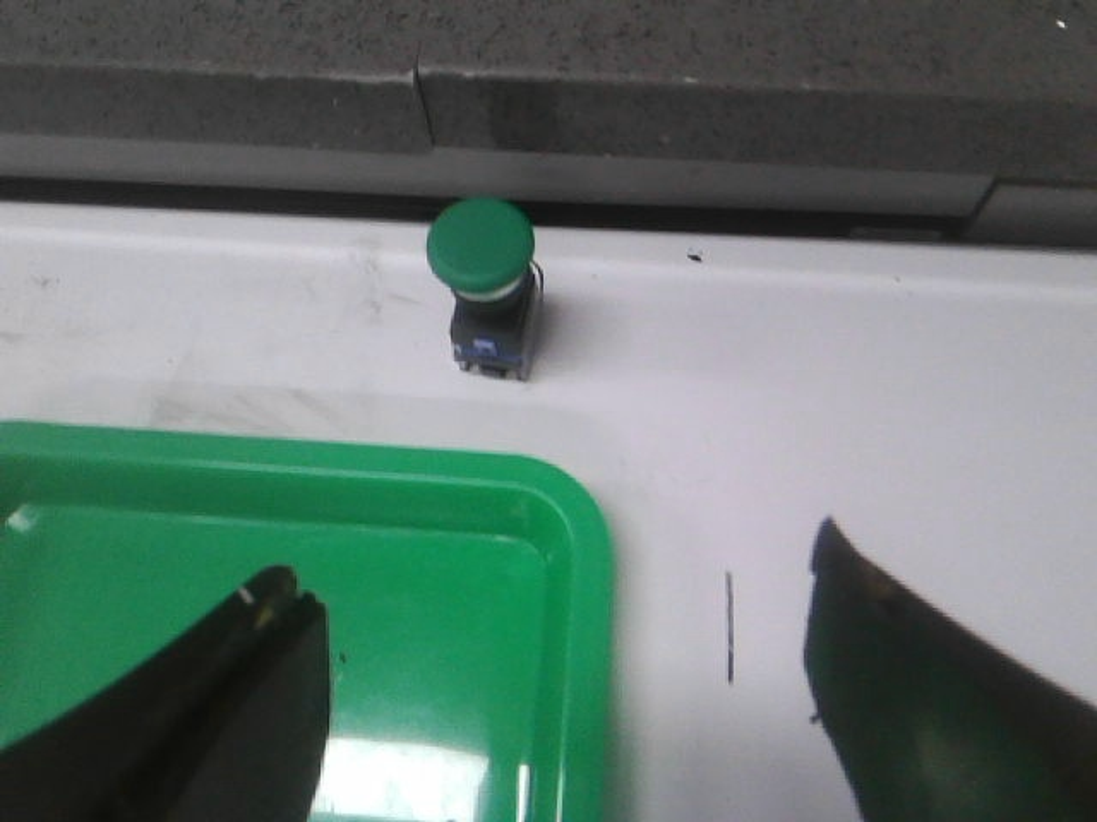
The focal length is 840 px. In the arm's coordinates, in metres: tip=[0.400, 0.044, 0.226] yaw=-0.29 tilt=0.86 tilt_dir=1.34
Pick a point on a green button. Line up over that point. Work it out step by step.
Green button: pixel (482, 238)
Spot straight below the gripper: (601, 751)
Offset right in the image ≈ -0.033 m
Offset up in the image ≈ 0.161 m
Image right, in the arm's axes = (cos(yaw), sin(yaw)) = (cos(-0.29), sin(-0.29)) = (0.958, -0.286)
Image up, in the arm's axes = (-sin(yaw), cos(yaw)) = (0.286, 0.958)
Move = offset right × image right + offset up × image up = -0.033 × (0.958, -0.286) + 0.161 × (0.286, 0.958) = (0.014, 0.164) m
Target = tip + move = (0.400, 0.044) + (0.014, 0.164) = (0.414, 0.208) m
Distance to move = √(0.014² + 0.164²) = 0.165 m
Lined up before moving (within 0.02 m)? 0.165 ≥ 0.02, so no
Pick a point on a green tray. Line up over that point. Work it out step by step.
Green tray: pixel (458, 565)
Spot straight below the gripper: (601, 751)
Offset right in the image ≈ -0.051 m
Offset up in the image ≈ 0.067 m
Image right, in the arm's axes = (cos(yaw), sin(yaw)) = (cos(-0.29), sin(-0.29)) = (0.958, -0.286)
Image up, in the arm's axes = (-sin(yaw), cos(yaw)) = (0.286, 0.958)
Move = offset right × image right + offset up × image up = -0.051 × (0.958, -0.286) + 0.067 × (0.286, 0.958) = (-0.030, 0.079) m
Target = tip + move = (0.400, 0.044) + (-0.030, 0.079) = (0.370, 0.123) m
Distance to move = √((-0.030)² + 0.079²) = 0.085 m
Lined up before moving (within 0.02 m)? 0.085 ≥ 0.02, so no
